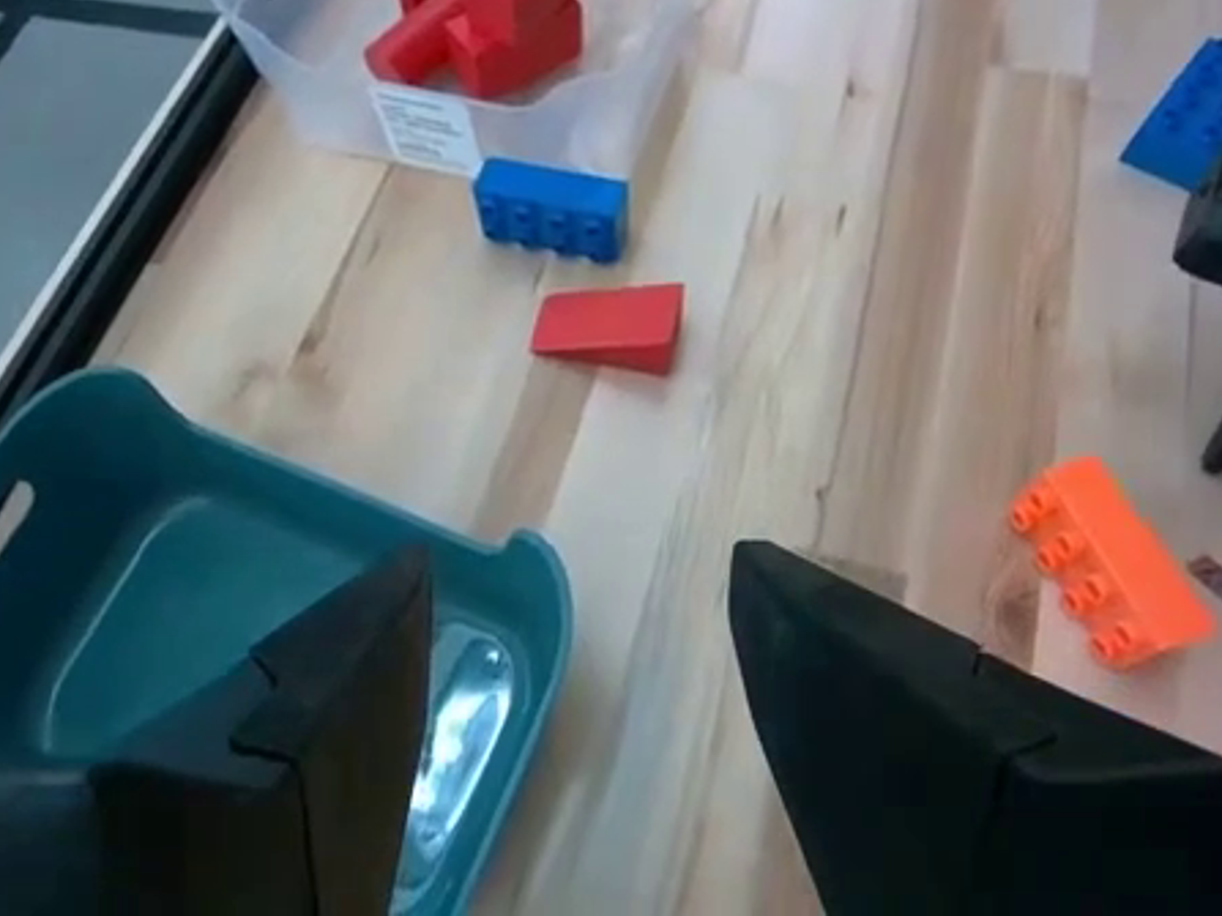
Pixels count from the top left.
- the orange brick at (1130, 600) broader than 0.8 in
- Yes.
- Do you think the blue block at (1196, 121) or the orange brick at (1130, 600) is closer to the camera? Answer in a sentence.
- From the camera's viewpoint, the closer of the blue block at (1196, 121) and the orange brick at (1130, 600) is the orange brick.
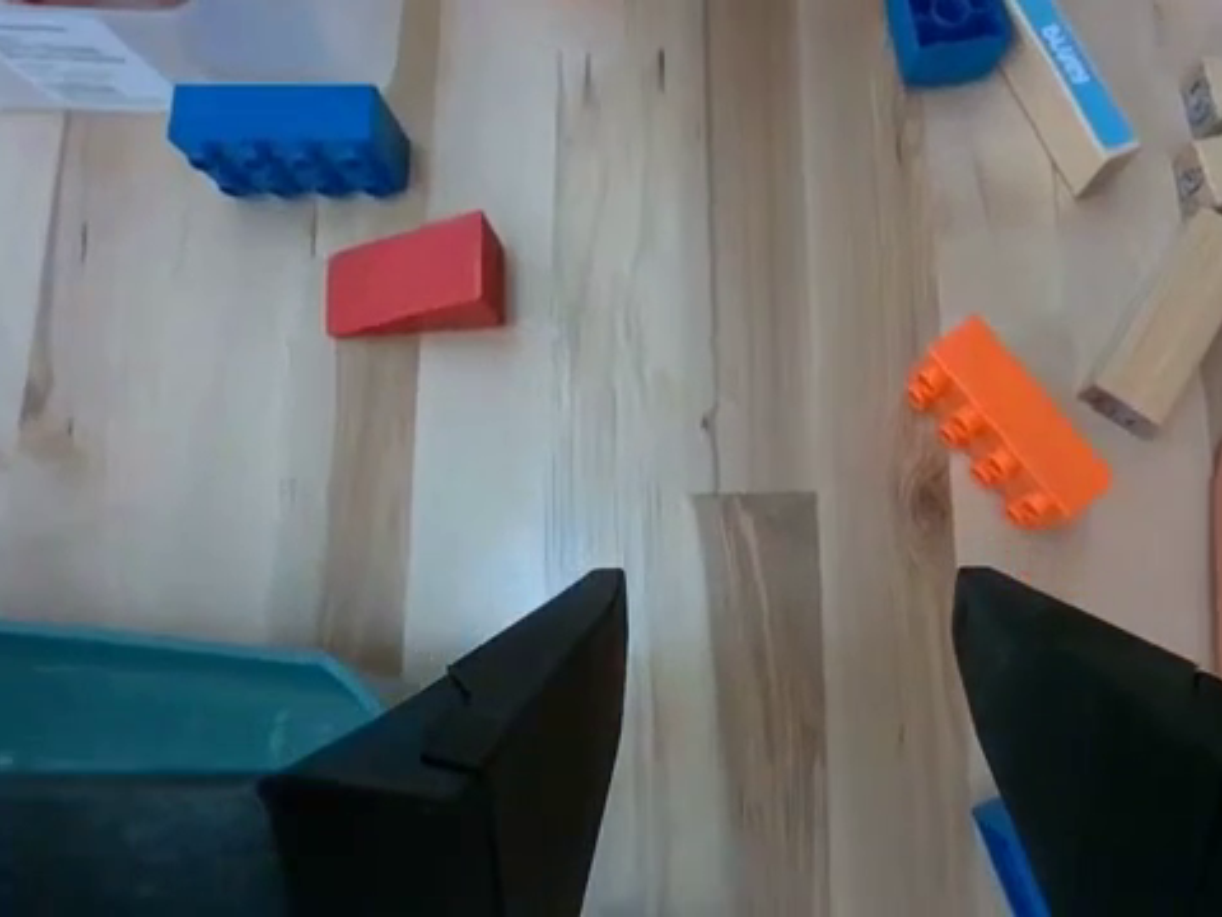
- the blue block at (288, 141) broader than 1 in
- Yes.
